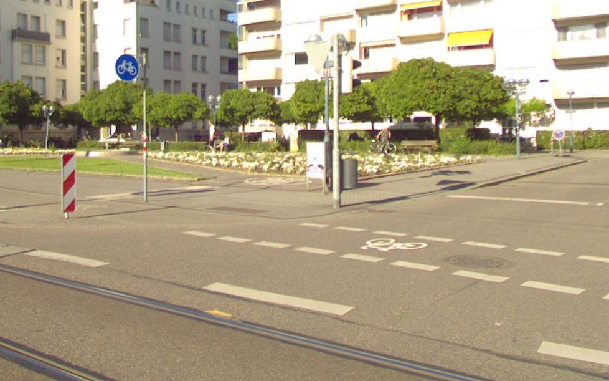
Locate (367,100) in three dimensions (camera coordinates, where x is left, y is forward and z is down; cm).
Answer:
(-382, 3930, -549)

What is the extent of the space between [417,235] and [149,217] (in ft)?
15.6

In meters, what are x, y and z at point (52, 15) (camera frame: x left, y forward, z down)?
(27.60, 63.76, -18.50)

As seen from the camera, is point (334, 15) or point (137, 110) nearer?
point (137, 110)

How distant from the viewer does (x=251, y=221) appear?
1099 cm

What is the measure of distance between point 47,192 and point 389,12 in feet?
142

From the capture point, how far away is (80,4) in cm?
6703

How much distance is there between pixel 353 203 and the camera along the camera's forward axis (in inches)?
569

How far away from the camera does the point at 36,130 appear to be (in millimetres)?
63274

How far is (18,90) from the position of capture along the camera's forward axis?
53.8 meters

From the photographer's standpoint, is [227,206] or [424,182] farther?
[424,182]

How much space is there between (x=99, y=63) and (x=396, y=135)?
3633cm

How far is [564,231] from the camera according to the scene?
406 inches

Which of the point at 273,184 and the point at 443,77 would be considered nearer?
the point at 273,184

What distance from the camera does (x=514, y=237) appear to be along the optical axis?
9556 millimetres

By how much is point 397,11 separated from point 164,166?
32937mm

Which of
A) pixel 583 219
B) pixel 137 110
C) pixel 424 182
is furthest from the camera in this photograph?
pixel 137 110

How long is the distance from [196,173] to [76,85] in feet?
167

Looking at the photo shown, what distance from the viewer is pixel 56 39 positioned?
64.7 m

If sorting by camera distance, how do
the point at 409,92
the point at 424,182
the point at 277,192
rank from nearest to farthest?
the point at 277,192 → the point at 424,182 → the point at 409,92

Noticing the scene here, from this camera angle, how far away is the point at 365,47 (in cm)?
5542

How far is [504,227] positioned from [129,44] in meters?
61.2

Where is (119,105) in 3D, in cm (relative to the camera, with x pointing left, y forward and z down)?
(1519, 4908, -665)
